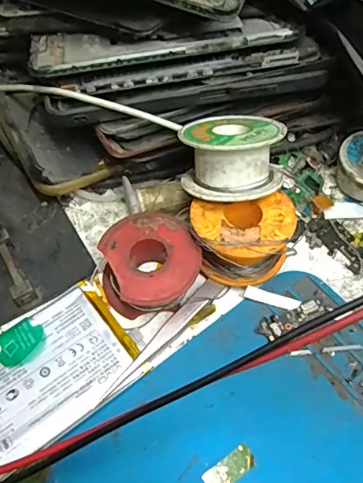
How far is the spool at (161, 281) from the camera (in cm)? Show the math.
Edges: (134, 213), (134, 319)
True size ≈ 5.5 cm
Size in the image = 319 - 213 = 106 px
Focal length ≈ 460 px
Distance = focal length · true size / size in the image = 460 · 5.5 / 106 = 23.9 cm
